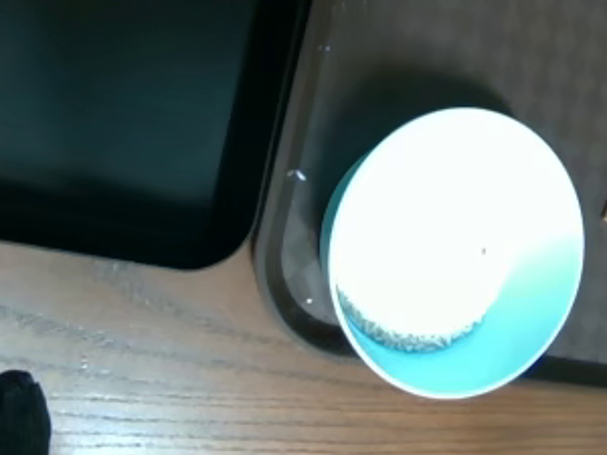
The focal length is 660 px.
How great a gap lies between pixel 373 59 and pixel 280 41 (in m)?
0.047

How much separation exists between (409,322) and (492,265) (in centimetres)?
4.9

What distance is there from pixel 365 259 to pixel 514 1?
0.493 ft

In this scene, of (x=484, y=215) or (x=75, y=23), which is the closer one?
(x=75, y=23)

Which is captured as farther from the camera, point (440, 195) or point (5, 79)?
point (440, 195)

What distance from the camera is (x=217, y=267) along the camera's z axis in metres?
0.283

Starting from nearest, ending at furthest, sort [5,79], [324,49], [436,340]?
[5,79] → [324,49] → [436,340]

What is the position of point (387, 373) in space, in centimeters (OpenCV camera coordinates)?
(3.4, 5.8, 26.7)

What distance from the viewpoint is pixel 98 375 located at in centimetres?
27.4

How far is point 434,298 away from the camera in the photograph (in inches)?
12.09

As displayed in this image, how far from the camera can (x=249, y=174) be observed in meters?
0.272

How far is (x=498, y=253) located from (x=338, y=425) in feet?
0.360

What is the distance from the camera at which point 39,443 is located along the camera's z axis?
0.333 feet

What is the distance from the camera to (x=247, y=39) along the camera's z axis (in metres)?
0.276

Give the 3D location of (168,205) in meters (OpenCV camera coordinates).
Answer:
(-0.055, -0.010, 0.274)

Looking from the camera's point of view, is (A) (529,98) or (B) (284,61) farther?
(A) (529,98)

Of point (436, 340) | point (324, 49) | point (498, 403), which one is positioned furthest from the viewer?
point (498, 403)

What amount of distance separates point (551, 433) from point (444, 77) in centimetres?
19.6

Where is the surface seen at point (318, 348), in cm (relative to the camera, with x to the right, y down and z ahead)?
(0.7, 5.3, 29.4)

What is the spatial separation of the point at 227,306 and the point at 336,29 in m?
0.131

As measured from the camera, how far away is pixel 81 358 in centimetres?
27.1

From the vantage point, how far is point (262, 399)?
0.971ft

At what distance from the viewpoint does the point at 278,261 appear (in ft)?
0.948
